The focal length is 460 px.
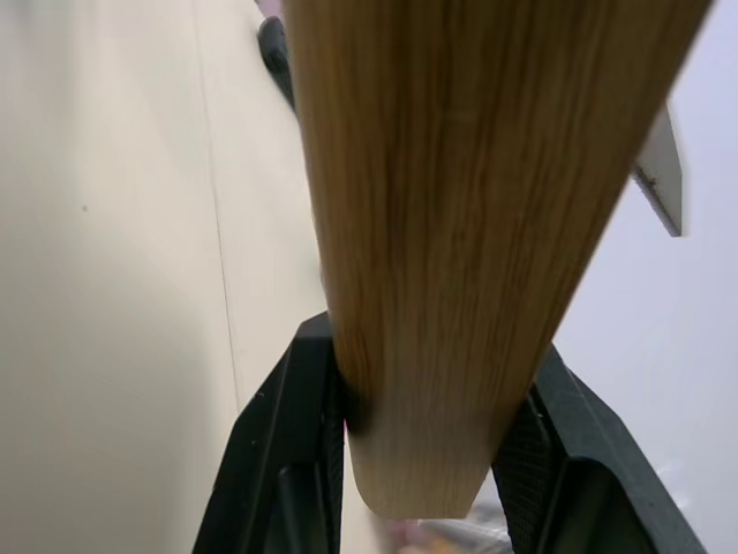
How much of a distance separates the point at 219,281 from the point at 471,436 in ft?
0.706

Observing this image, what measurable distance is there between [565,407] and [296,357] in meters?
0.039

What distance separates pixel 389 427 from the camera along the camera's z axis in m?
0.072

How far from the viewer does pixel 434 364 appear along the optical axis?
2.37 inches

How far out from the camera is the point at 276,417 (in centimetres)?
6.2

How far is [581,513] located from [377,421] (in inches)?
1.19

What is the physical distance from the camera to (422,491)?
3.68 inches

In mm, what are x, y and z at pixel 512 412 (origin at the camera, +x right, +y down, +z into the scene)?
(22, 20, 67)

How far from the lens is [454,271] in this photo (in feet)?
0.172

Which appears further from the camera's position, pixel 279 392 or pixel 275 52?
pixel 275 52

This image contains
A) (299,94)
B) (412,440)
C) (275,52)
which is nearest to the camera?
(299,94)

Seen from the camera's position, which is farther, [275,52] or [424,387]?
[275,52]

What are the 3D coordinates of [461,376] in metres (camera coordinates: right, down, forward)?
(0.013, 0.014, 0.062)

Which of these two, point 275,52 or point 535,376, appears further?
point 275,52

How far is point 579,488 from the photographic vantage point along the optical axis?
58 mm

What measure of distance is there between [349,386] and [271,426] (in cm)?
1.3

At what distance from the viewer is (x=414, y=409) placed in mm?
67

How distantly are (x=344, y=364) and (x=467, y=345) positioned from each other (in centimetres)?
1.8

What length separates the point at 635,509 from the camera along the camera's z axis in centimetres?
5.3

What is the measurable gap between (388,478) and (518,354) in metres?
0.044

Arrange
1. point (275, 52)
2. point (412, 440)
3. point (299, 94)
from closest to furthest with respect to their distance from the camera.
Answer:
point (299, 94) → point (412, 440) → point (275, 52)

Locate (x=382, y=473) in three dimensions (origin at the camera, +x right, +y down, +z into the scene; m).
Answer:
(0.004, 0.038, 0.087)

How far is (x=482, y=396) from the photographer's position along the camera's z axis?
64 mm
